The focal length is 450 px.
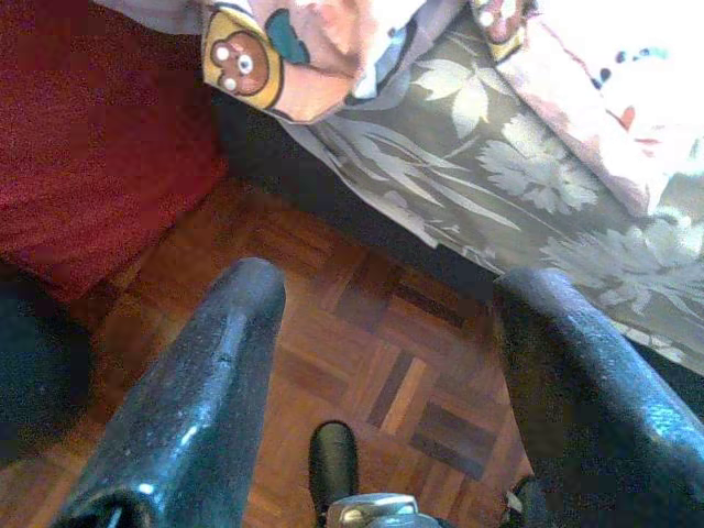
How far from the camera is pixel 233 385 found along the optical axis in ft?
0.213

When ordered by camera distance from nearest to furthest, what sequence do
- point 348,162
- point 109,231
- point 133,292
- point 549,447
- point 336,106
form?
point 549,447 → point 336,106 → point 348,162 → point 109,231 → point 133,292

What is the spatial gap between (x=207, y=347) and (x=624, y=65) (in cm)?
41.5

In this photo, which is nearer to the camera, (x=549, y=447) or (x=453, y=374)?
(x=549, y=447)

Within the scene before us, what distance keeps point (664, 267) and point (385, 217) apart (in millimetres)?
323

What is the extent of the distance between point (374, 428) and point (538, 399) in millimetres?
665

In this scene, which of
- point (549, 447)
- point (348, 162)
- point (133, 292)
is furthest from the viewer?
point (133, 292)

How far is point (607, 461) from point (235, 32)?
397 millimetres

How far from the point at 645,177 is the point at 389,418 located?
504 millimetres

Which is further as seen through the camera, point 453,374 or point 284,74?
point 453,374

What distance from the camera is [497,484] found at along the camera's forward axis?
70.8cm

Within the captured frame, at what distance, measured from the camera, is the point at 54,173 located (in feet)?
1.554

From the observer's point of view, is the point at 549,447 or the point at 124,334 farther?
the point at 124,334

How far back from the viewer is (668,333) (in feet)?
1.740

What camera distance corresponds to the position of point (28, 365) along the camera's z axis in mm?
497

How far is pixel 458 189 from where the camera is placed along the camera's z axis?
1.525ft

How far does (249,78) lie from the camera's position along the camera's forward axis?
0.381m

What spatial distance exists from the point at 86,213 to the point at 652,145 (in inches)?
24.02

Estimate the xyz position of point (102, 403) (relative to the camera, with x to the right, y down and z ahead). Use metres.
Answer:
(-0.374, 0.205, 0.666)

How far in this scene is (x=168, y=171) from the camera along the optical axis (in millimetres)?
640

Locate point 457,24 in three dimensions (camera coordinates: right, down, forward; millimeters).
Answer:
(85, -199, 366)

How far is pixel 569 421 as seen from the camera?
6.9 centimetres

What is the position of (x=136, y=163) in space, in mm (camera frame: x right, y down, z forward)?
(-279, -132, 575)
